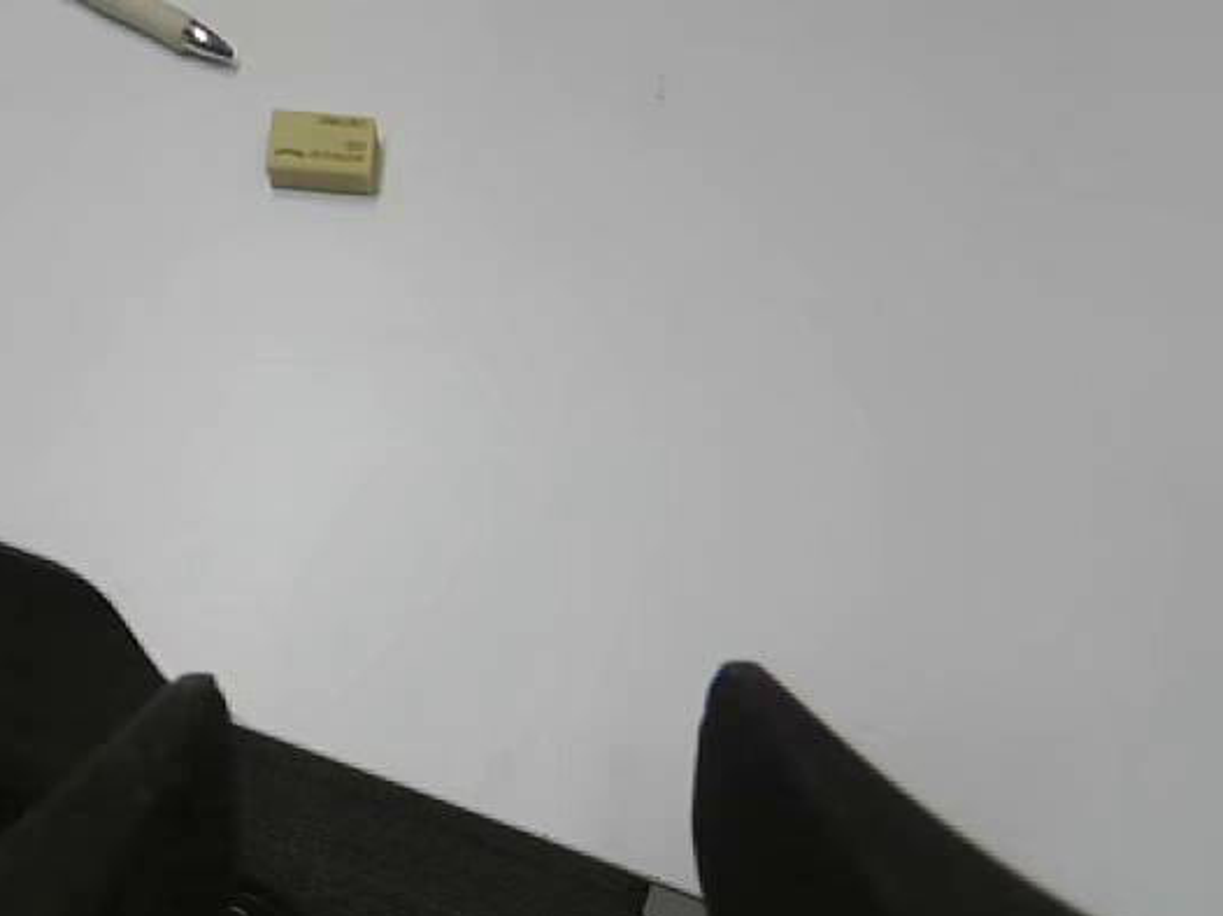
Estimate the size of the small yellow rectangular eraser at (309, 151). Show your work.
Physical size ≈ 3.3 cm
Edges: (268, 148), (377, 156)
Size in the image = sqrt((377 - 268)^2 + (156 - 148)^2) = 109 px
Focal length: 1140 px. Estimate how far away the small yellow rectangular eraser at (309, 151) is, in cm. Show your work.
Depth = focal length * physical size / size in the image = 1140 * 3.3 / 109 = 34.5 cm
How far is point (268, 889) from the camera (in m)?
0.97
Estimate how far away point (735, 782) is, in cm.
10.6
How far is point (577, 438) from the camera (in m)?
0.33
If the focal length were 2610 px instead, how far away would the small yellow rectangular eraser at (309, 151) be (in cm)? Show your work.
Depth = focal length * physical size / size in the image = 2610 * 3.3 / 109 = 79.0 cm
